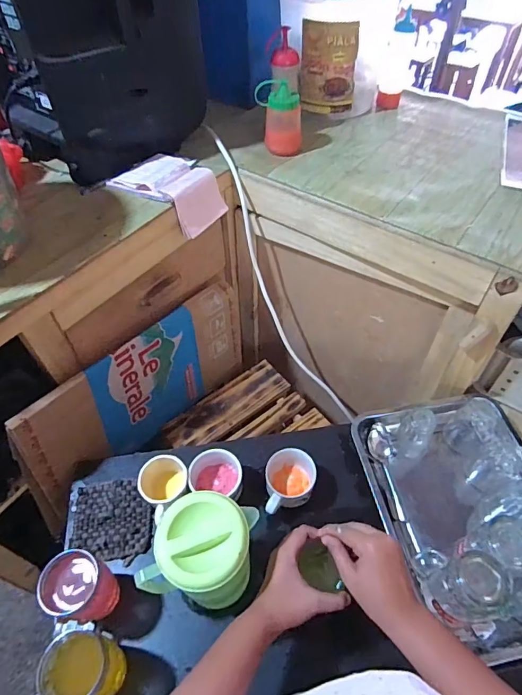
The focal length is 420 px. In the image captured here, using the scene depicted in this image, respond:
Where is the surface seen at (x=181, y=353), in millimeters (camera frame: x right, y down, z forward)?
(-170, 12, 902)

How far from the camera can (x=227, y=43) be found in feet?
2.928

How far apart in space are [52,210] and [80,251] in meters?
0.127

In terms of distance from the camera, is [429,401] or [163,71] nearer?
[163,71]

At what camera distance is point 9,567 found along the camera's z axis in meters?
0.802

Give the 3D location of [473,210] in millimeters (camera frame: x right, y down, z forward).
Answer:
(369, -238, 735)

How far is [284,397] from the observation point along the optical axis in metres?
1.037

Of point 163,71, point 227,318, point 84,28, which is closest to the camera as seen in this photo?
point 84,28

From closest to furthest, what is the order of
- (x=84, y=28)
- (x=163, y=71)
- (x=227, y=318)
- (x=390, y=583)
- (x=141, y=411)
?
(x=390, y=583), (x=84, y=28), (x=163, y=71), (x=141, y=411), (x=227, y=318)

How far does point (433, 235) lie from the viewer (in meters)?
0.696

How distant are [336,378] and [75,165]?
2.479ft

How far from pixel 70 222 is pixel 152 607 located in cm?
64.2

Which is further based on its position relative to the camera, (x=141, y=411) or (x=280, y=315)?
(x=280, y=315)

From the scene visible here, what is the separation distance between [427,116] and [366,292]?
47.3cm

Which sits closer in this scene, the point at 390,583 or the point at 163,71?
the point at 390,583

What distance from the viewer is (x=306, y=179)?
0.814 meters

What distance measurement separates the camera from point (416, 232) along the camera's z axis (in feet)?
2.300

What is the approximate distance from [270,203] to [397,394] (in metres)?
0.534

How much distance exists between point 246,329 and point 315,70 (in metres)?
0.618

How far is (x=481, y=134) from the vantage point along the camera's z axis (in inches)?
36.06

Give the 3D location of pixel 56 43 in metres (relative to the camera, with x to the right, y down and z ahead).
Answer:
(-0.309, -0.460, 0.641)

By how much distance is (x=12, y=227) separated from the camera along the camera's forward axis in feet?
2.134

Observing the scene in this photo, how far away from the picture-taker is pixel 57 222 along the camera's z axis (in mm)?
742
